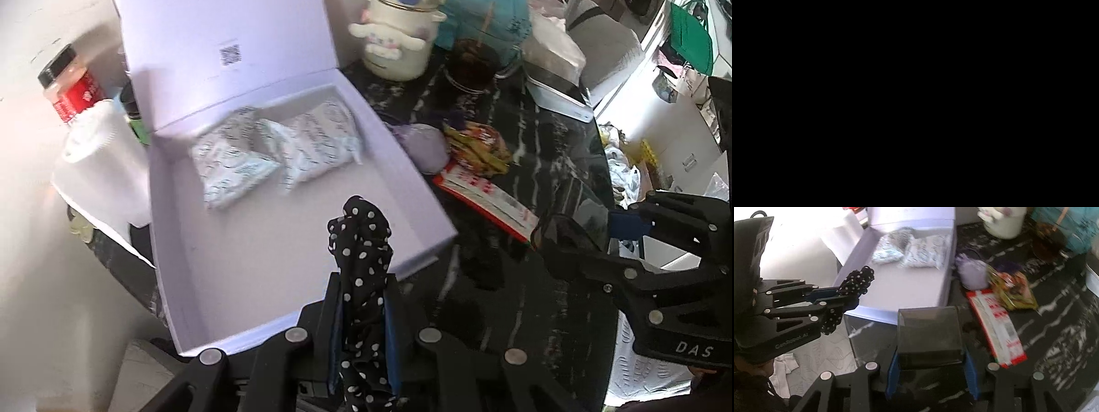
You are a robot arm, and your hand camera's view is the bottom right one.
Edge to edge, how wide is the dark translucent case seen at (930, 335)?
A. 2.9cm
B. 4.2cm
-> B.
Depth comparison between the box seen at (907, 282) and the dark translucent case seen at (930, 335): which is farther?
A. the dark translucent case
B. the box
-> B.
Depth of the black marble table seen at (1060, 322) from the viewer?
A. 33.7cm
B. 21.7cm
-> B.
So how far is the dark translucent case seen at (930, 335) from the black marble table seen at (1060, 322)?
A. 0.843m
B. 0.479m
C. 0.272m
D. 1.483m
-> C.
